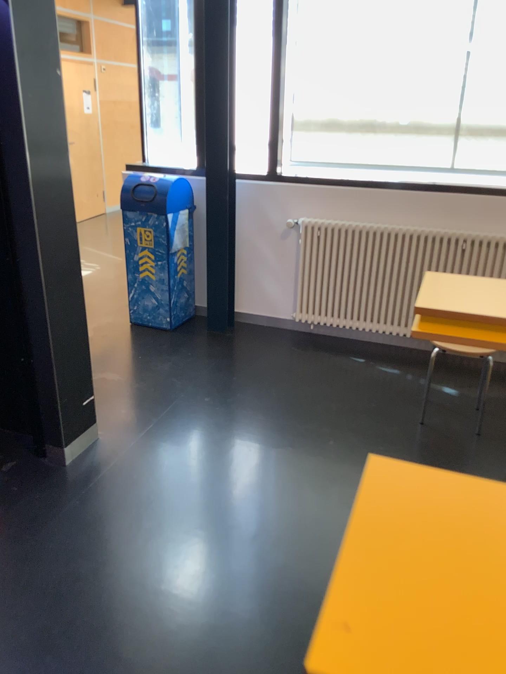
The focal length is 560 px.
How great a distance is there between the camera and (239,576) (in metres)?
1.97

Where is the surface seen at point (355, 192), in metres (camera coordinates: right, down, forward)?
(0.69, -0.91, 3.70)

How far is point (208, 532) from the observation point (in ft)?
7.15

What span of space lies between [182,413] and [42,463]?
766mm

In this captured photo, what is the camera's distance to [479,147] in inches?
135

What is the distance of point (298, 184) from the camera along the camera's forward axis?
3.82m

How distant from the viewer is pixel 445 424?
9.73ft

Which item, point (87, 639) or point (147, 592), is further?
point (147, 592)

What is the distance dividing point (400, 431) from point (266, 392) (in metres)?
0.80

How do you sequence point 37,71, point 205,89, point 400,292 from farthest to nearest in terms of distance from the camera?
1. point 400,292
2. point 205,89
3. point 37,71

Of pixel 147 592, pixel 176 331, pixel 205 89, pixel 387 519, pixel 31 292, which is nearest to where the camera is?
pixel 387 519

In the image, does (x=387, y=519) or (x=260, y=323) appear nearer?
(x=387, y=519)

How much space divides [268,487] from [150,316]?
77.6 inches

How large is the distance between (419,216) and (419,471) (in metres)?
2.81

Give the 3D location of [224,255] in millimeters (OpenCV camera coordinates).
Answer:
(-193, -513, 3848)

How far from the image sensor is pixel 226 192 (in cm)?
370

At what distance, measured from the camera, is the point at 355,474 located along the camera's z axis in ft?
8.29

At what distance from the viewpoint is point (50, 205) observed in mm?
2201

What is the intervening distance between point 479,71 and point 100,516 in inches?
128

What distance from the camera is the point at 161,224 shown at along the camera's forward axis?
3896mm

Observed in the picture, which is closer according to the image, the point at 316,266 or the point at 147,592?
the point at 147,592

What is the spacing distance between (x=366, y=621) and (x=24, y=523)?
5.96ft

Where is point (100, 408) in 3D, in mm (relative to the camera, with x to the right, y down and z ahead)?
(-829, 429, 3045)
